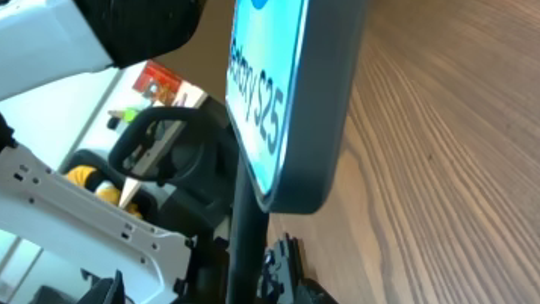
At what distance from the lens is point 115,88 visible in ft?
8.079

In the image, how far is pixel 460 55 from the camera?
557mm

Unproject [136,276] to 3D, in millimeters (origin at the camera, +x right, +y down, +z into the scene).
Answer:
(-115, 107, 419)

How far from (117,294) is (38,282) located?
339.9 centimetres

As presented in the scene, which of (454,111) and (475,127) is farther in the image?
(454,111)

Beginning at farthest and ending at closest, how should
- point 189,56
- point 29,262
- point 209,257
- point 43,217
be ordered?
point 29,262 → point 189,56 → point 209,257 → point 43,217

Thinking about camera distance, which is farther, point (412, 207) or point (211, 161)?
point (211, 161)

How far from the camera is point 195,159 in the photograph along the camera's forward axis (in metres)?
2.040

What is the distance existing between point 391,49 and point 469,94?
197 millimetres

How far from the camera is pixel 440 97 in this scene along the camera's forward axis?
1.793 feet

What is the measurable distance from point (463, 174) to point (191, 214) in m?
1.905

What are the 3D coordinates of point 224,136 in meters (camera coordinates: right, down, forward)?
(-0.197, -0.065, 2.078)

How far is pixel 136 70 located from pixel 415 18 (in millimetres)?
1968

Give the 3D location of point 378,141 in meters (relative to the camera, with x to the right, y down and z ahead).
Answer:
(0.127, -0.013, 0.603)

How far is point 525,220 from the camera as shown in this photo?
39.3cm

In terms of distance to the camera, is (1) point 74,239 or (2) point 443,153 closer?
(1) point 74,239

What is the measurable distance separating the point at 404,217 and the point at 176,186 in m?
1.744

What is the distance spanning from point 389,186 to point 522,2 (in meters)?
0.228

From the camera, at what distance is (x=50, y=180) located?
404 mm

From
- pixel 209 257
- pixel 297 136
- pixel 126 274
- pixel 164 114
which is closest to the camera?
pixel 297 136

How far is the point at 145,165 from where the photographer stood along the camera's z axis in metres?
2.197

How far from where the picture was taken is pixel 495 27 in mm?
531

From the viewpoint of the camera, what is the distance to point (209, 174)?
2051 mm
